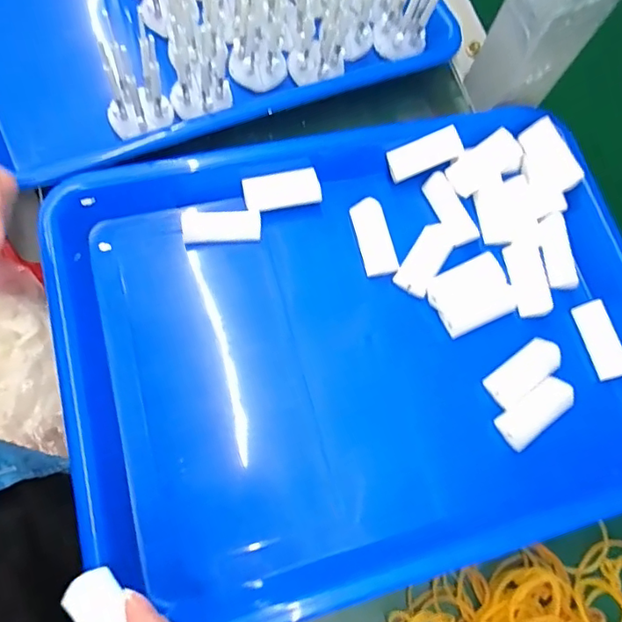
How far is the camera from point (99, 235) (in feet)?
1.03

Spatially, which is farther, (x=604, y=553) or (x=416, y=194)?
(x=416, y=194)

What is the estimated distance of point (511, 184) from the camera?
0.36 metres

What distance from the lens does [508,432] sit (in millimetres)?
304

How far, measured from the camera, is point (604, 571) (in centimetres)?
29.6

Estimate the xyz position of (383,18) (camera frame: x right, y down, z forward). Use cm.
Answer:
(5.2, -20.8, 38.7)

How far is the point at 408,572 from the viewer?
25.8 cm

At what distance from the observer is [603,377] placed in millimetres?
326

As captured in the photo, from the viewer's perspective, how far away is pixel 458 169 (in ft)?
1.14

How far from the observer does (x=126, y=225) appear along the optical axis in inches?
12.60

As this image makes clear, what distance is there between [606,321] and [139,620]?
0.964ft

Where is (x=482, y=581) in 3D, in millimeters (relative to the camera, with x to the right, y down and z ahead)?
(91, 143, 287)

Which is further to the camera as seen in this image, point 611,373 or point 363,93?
point 363,93

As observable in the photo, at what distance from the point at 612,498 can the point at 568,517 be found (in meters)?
0.03

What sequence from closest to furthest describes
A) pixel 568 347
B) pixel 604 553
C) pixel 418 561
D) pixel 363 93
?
pixel 418 561, pixel 604 553, pixel 568 347, pixel 363 93

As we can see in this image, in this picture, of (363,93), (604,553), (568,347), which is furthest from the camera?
(363,93)

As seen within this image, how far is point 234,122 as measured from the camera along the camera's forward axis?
339 millimetres

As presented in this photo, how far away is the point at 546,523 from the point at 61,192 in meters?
0.31

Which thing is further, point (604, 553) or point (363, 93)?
point (363, 93)

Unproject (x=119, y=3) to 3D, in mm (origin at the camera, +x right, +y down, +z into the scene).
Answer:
(-140, -225, 397)

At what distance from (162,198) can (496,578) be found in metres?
0.28

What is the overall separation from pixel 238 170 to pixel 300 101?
70 mm

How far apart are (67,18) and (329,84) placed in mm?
285
